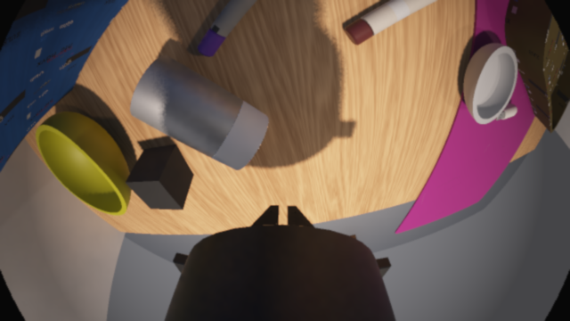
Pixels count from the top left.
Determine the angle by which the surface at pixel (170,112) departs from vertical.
roughly 72 degrees
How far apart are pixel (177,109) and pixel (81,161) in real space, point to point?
roughly 6.5 in
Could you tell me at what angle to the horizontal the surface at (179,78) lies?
roughly 70 degrees
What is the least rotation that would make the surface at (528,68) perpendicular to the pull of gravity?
roughly 90 degrees
